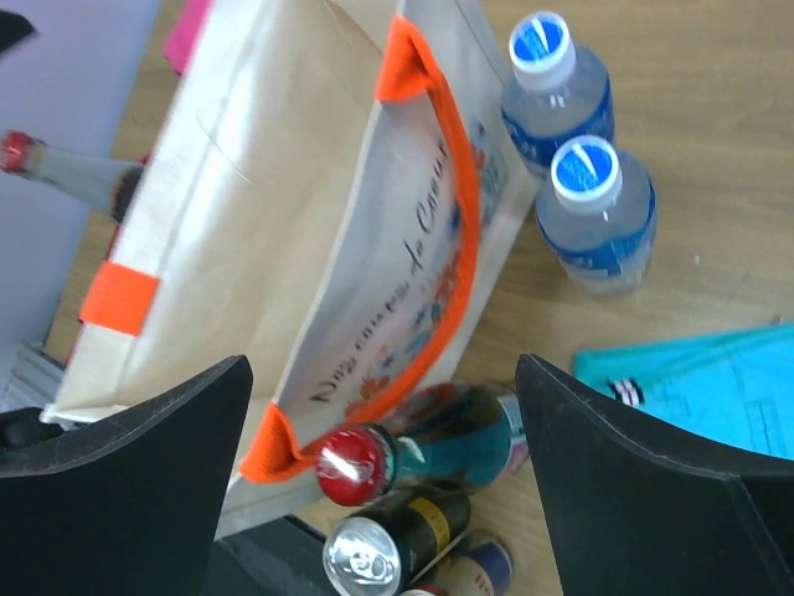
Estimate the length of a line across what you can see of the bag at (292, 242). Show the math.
Actual span ≈ 28.1 cm
Endpoints: (144, 179), (476, 321)
Span in pixels = √((476 - 144)² + (321 - 179)²) = 361 px
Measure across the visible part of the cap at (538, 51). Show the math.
Actual span ≈ 2.9 cm
Endpoints: (513, 60), (572, 41)
Span in pixels = √((572 - 513)² + (60 - 41)²) = 62 px
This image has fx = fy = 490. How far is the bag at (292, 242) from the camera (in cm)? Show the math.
Depth = focal length · actual span / span in pixels = 490 · 28.1 / 361 = 38.1 cm
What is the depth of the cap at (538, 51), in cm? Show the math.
Depth = focal length · actual span / span in pixels = 490 · 2.9 / 62 = 22.9 cm
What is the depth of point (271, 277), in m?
0.381
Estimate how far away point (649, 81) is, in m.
0.413
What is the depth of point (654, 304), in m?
0.386
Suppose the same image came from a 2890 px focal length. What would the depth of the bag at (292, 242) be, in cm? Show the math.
Depth = focal length · actual span / span in pixels = 2890 · 28.1 / 361 = 225.0 cm
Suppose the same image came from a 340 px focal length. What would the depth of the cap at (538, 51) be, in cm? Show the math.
Depth = focal length · actual span / span in pixels = 340 · 2.9 / 62 = 15.9 cm
